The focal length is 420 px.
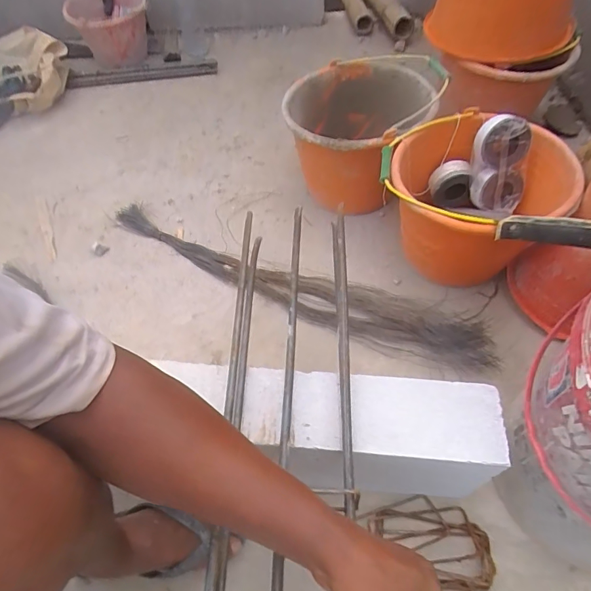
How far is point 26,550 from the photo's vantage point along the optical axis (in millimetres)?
209

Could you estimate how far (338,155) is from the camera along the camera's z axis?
0.886 metres

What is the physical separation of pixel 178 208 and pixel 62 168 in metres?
0.494

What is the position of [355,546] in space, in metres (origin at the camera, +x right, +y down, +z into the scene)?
(0.044, 0.184, 0.292)

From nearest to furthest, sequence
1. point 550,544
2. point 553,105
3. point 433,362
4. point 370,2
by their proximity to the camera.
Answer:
point 550,544
point 433,362
point 553,105
point 370,2

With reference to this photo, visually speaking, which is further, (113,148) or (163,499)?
(113,148)

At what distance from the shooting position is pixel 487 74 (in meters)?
0.930

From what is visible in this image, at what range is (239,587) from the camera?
57.2 centimetres

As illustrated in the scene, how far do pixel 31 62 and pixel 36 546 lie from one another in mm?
1773

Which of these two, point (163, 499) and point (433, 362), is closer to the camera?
point (163, 499)

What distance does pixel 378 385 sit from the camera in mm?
531

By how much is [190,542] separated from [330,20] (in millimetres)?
2031

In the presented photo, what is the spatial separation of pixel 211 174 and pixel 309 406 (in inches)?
33.32

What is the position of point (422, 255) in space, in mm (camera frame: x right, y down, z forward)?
(256, -77, 860)

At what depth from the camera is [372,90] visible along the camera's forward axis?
3.451ft

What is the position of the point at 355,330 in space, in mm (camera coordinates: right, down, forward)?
(118, 72, 828)

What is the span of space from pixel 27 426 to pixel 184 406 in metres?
0.102

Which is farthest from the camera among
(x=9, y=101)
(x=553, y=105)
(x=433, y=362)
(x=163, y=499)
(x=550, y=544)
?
(x=9, y=101)

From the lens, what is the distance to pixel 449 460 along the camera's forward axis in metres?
0.472

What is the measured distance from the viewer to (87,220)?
43.81 inches

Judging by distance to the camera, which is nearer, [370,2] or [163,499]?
[163,499]

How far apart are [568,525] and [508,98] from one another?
0.885 m

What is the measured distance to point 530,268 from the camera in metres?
0.804
